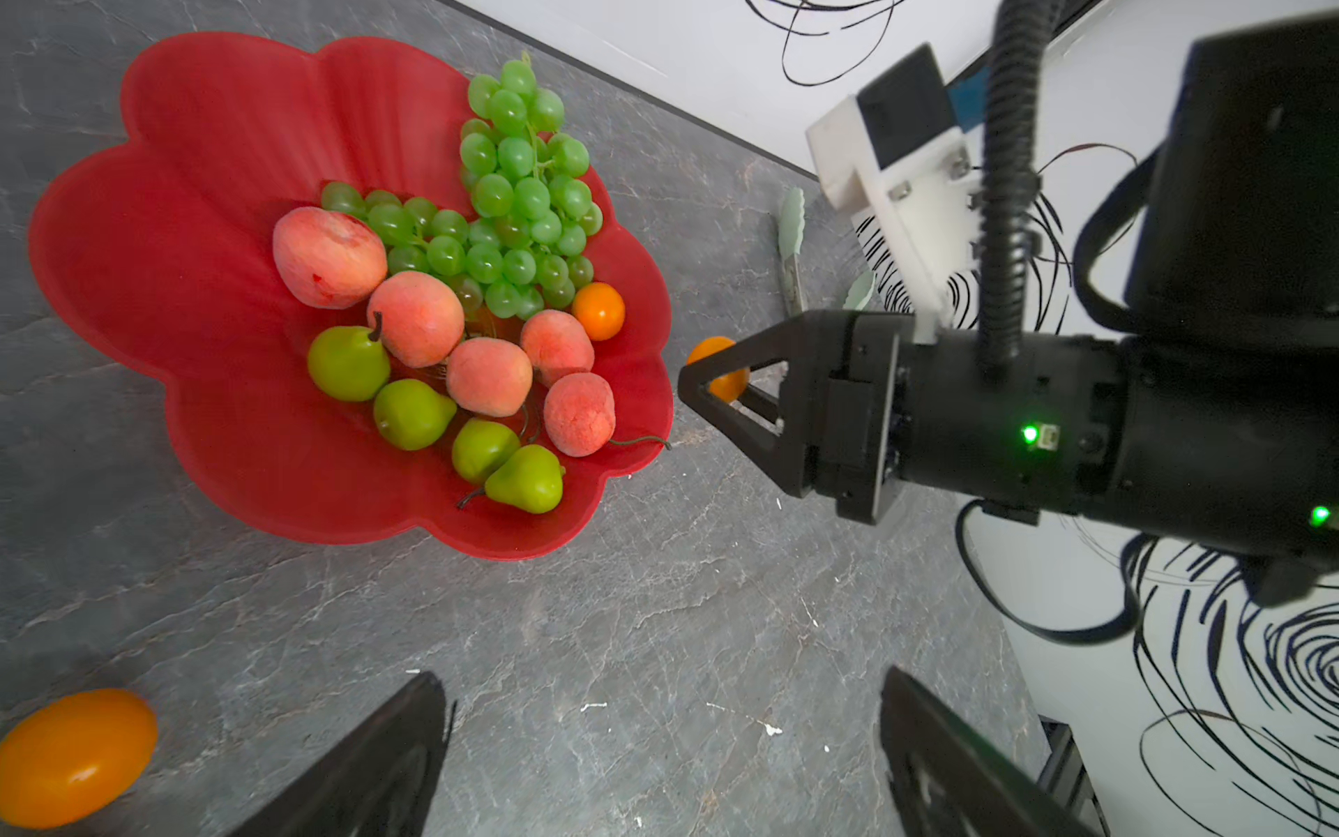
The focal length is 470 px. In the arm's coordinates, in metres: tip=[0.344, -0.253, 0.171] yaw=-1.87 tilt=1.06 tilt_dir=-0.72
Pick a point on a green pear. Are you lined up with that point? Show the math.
Green pear: at (523, 483)
Going straight down, the gripper lands at: (454, 677)
Gap right in the image ~ 0.004 m
Gap up in the image ~ 0.075 m
Image right, in the arm's axes = (cos(yaw), sin(yaw)) = (cos(-1.87), sin(-1.87)) = (-0.295, -0.956)
Image up, in the arm's axes = (-sin(yaw), cos(yaw)) = (0.956, -0.295)
Move = gap right * image right + gap up * image up = 0.004 * (-0.295, -0.956) + 0.075 * (0.956, -0.295) = (0.071, -0.026) m
New position = tip + move = (0.344, -0.253) + (0.071, -0.026) = (0.415, -0.279) m
Distance to move = sqrt(0.071**2 + (-0.026)**2) = 0.076 m
Lined up (within 0.02 m)? 0.076 >= 0.02, so no
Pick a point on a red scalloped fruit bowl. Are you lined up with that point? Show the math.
Red scalloped fruit bowl: at (253, 120)
Going straight down, the gripper lands at: (454, 677)
Gap right in the image ~ -0.131 m
Gap up in the image ~ 0.205 m
Image right, in the arm's axes = (cos(yaw), sin(yaw)) = (cos(-1.87), sin(-1.87)) = (-0.295, -0.956)
Image up, in the arm's axes = (-sin(yaw), cos(yaw)) = (0.956, -0.295)
Move = gap right * image right + gap up * image up = -0.131 * (-0.295, -0.956) + 0.205 * (0.956, -0.295) = (0.235, 0.065) m
New position = tip + move = (0.344, -0.253) + (0.235, 0.065) = (0.579, -0.188) m
Distance to move = sqrt(0.235**2 + 0.065**2) = 0.244 m
Lined up (within 0.02 m)? 0.244 >= 0.02, so no
